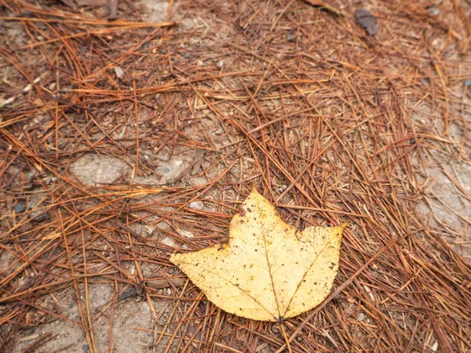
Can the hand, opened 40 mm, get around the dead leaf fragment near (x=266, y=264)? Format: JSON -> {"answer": false}
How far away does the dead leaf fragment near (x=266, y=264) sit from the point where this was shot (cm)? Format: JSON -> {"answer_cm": 21.9}
